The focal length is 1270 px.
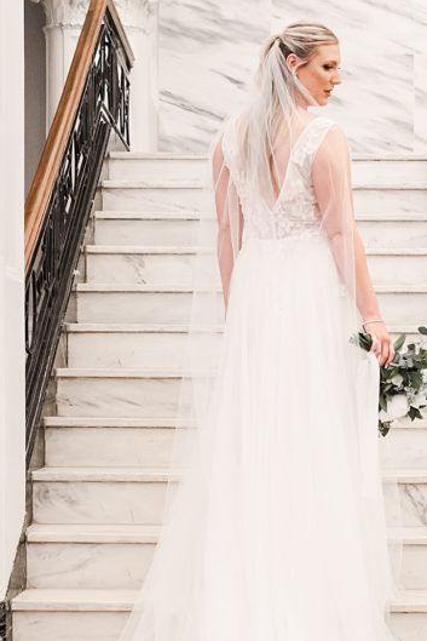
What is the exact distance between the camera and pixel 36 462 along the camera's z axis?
5.09 m

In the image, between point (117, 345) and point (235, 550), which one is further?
point (117, 345)

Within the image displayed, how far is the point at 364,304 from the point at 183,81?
600 cm

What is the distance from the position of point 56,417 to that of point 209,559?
1554 millimetres

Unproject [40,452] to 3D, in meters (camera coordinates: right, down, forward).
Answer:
(-0.70, 0.53, 5.15)

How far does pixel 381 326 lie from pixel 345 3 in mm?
6230

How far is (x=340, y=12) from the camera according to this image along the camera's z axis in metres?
9.73

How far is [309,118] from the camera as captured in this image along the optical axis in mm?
4043

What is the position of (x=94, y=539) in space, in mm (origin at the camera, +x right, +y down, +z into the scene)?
(-422, 781, 4539)

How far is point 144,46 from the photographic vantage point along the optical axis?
921cm

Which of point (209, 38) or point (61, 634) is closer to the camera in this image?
point (61, 634)

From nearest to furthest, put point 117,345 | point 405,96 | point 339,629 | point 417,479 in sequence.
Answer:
point 339,629 < point 417,479 < point 117,345 < point 405,96

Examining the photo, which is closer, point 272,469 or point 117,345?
point 272,469

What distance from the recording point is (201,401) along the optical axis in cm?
424

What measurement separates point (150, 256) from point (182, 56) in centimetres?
375

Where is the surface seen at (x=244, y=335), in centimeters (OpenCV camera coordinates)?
(10, 5, 407)

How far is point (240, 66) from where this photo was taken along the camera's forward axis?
9.77 meters

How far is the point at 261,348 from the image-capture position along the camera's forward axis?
4.04 meters

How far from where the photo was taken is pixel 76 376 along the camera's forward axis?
5493 mm

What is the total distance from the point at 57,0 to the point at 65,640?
561 cm

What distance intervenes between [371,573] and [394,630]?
1.40 ft

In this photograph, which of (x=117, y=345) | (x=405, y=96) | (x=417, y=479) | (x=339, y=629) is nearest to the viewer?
(x=339, y=629)

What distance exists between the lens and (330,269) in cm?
410
